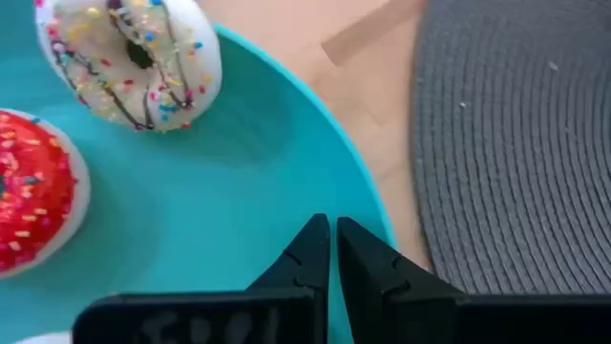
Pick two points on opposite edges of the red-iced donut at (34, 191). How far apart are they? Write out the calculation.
True span ≈ 3.9 cm
Edge pixels: (45, 122), (45, 260)
Apparent span = 260 - 122 = 138 px
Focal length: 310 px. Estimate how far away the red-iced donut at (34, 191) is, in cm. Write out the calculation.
Depth = focal length * true span / apparent span = 310 * 3.9 / 138 = 8.8 cm
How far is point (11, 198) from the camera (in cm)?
8.0
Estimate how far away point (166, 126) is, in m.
0.095
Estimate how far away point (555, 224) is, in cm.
14.2
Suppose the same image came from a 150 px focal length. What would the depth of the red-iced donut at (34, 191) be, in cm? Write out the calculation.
Depth = focal length * true span / apparent span = 150 * 3.9 / 138 = 4.2 cm
